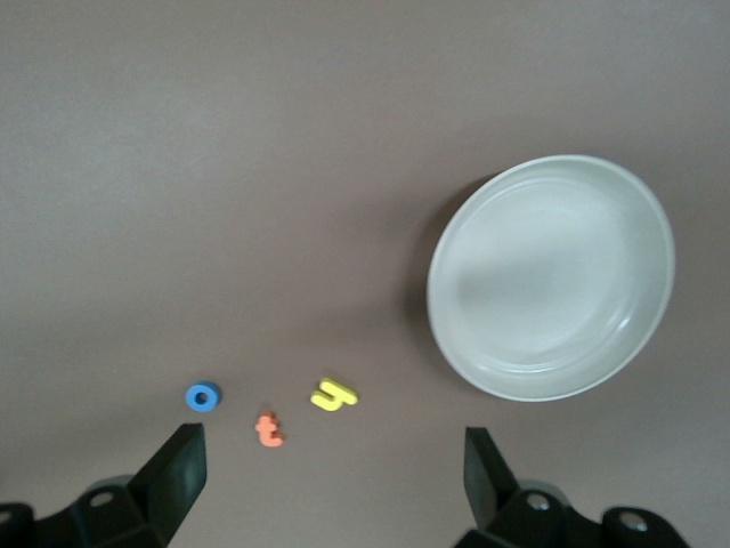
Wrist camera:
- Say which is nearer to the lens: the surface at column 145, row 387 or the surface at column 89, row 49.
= surface at column 89, row 49
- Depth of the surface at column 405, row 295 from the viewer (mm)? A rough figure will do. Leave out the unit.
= 359
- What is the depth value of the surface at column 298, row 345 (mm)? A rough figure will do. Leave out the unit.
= 364
